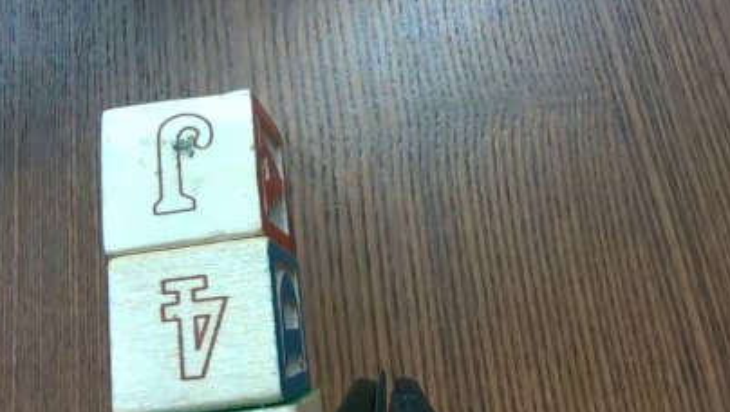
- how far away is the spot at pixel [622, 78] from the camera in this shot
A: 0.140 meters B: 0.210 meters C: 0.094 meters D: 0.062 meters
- A
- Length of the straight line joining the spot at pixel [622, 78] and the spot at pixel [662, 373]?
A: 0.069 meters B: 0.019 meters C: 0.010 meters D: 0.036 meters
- A
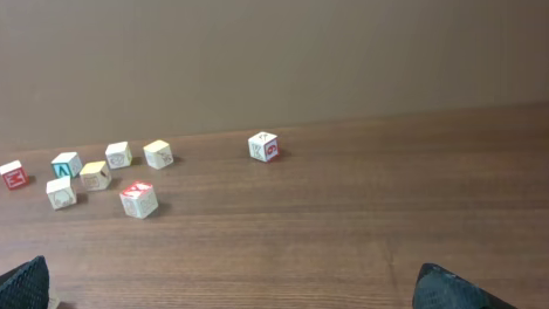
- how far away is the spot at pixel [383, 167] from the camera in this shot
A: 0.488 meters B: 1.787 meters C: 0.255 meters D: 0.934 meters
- A
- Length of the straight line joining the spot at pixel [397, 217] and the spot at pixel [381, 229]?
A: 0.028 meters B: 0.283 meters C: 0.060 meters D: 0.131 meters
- A
